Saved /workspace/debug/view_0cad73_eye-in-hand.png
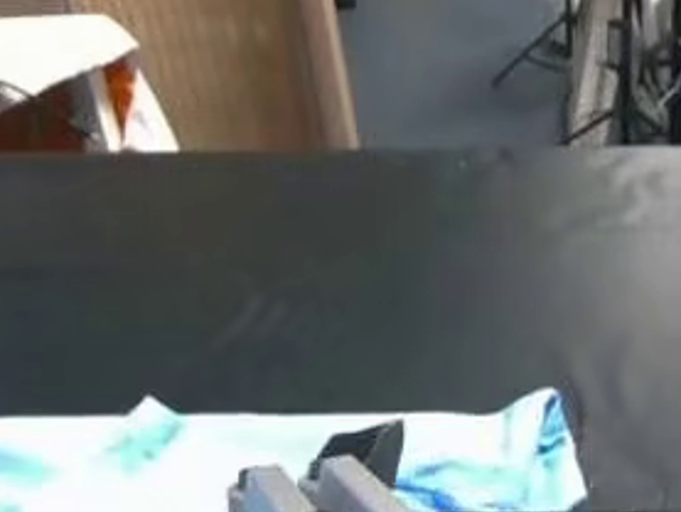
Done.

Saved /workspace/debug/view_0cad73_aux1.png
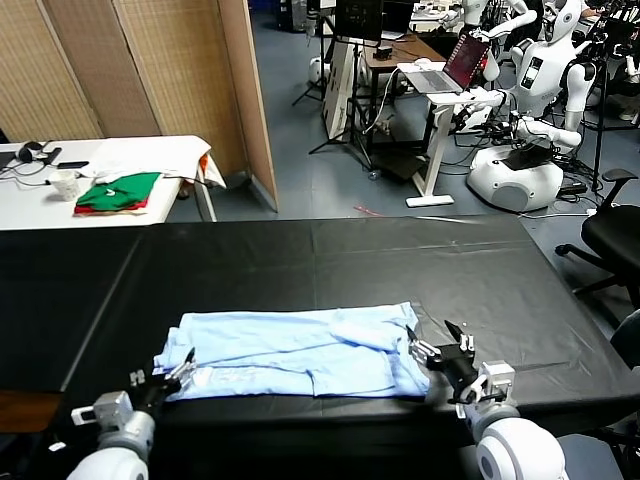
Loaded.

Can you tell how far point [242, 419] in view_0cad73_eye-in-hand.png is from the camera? 14.6 in
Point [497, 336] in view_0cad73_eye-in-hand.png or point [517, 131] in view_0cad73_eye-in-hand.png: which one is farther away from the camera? point [517, 131] in view_0cad73_eye-in-hand.png
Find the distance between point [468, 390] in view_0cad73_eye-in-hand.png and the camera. 14.9 in
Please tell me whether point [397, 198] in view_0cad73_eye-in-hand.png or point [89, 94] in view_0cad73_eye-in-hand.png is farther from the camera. point [89, 94] in view_0cad73_eye-in-hand.png
